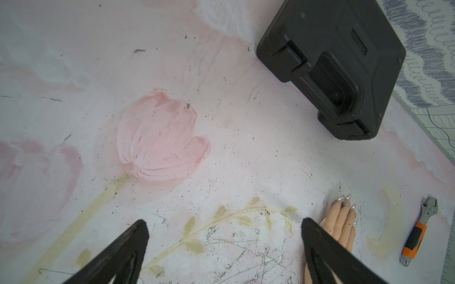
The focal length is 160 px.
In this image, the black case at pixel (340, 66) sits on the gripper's right.
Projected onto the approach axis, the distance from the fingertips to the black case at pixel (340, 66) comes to 7 inches.
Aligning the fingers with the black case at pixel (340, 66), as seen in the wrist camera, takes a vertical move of 3 inches up.
